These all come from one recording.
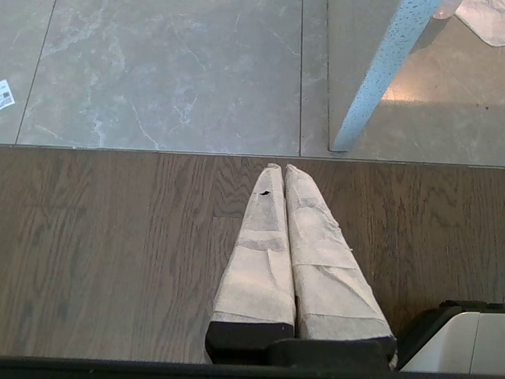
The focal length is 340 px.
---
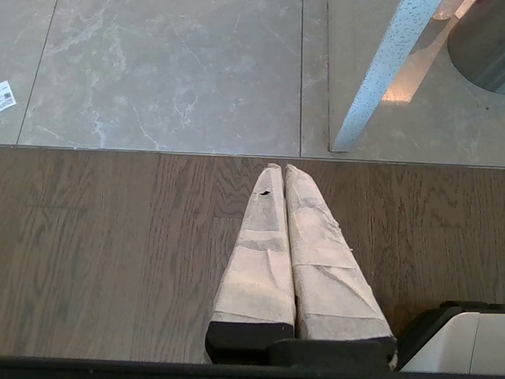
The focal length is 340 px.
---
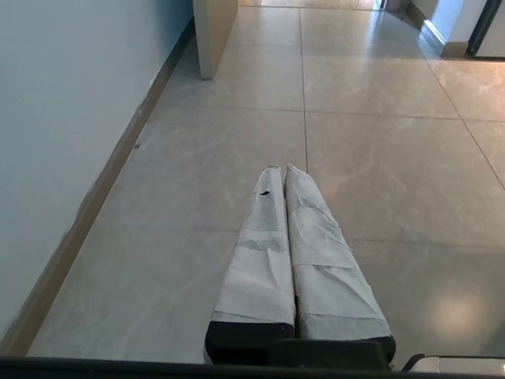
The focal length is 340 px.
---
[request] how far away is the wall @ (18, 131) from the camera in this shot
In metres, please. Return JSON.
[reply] {"result_m": 0.690}
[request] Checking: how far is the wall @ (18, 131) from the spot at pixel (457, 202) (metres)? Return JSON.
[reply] {"result_m": 1.182}
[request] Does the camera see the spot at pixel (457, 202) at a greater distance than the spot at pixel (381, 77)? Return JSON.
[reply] {"result": false}
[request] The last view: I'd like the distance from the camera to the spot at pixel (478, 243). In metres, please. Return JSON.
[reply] {"result_m": 0.949}
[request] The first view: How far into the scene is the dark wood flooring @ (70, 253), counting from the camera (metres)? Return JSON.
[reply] {"result_m": 0.688}
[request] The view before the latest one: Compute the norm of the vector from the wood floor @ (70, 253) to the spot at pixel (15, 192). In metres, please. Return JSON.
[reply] {"result_m": 0.191}
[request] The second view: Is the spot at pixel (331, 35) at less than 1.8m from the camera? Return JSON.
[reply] {"result": true}
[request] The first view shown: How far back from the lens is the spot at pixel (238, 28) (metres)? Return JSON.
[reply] {"result_m": 0.851}
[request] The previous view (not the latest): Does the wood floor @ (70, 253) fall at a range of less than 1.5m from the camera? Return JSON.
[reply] {"result": true}
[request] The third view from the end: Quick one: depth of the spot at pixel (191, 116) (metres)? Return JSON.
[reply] {"result_m": 0.777}
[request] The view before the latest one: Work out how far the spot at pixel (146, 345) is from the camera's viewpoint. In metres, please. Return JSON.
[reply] {"result_m": 0.643}
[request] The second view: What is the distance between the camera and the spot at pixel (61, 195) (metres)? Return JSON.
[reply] {"result_m": 0.725}
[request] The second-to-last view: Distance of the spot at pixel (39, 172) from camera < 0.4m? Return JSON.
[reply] {"result": false}
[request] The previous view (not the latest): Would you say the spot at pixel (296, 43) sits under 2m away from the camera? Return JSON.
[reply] {"result": true}
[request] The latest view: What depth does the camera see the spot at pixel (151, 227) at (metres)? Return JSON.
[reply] {"result_m": 0.973}
